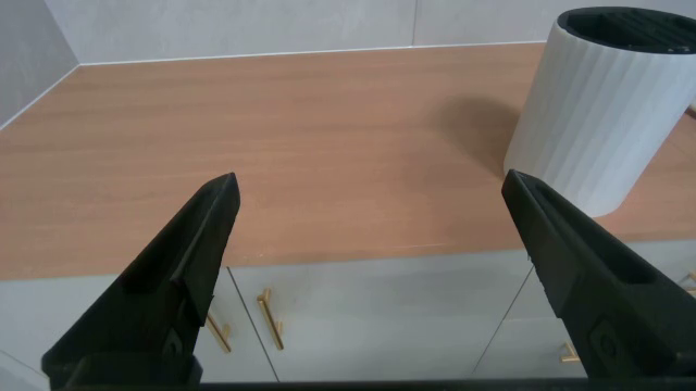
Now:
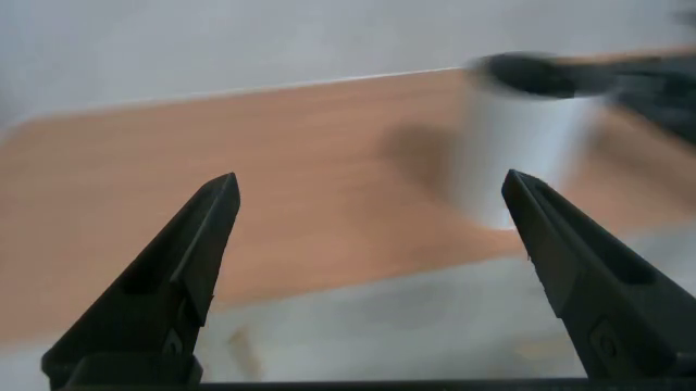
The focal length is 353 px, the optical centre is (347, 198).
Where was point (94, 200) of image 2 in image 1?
[138, 149]
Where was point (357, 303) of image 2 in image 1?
[393, 278]
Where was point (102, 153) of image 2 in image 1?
[151, 107]
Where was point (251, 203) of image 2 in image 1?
[291, 164]
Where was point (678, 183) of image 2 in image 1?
out of view
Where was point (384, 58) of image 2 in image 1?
[443, 27]
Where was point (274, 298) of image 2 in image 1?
[306, 260]
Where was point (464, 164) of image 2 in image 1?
[529, 136]
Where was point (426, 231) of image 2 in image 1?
[477, 208]
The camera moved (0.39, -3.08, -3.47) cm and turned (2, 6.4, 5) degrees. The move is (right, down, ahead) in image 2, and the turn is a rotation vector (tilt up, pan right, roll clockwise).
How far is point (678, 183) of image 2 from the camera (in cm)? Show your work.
Same point in image 1: out of view, so can't triangulate
Estimated depth ≈ 59.1 cm
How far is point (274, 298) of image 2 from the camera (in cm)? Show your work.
Same point in image 1: (306, 260)
Lens distortion: small
Corrected for the turn = (306, 260) rotated by (-2, -6.4, -5) degrees = (271, 279)
Parallax in y = 279 − 298 = -19 px
Pixels from centre = 279 − 198 = 81 px
Depth = (focal length × move down − pixels from centre × move ahead) / parallax = (353 × (-3.08) − 81 × (-3.47)) / (-19) = (-1087.24 − (-281.07)) / (-19) = -806.17 / (-19) = 42.4 cm
